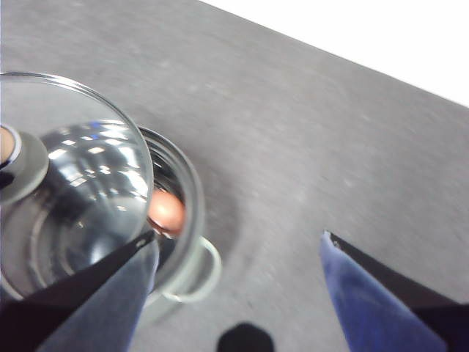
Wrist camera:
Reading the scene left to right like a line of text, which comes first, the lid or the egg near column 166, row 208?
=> the lid
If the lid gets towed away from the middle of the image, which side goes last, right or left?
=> right
